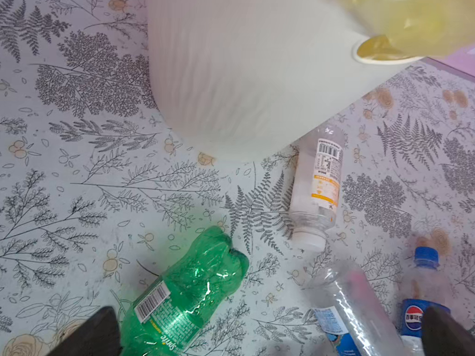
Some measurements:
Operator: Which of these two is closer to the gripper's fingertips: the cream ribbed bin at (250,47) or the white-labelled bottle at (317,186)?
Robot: cream ribbed bin
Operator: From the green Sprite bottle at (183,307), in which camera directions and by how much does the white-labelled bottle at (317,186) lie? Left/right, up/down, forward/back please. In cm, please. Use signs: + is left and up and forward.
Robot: -13.1, 8.5, 10.3
